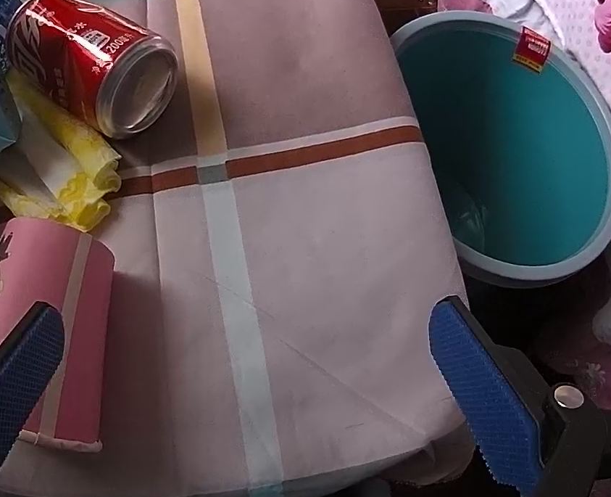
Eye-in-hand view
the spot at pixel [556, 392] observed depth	74 mm
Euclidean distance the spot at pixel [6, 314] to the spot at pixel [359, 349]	146 mm
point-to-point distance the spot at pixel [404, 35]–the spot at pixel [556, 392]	308 mm
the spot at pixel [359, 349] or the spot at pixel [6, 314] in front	the spot at pixel [6, 314]
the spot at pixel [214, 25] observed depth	245 mm
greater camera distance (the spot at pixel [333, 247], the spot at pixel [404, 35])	the spot at pixel [404, 35]
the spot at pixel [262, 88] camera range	233 mm
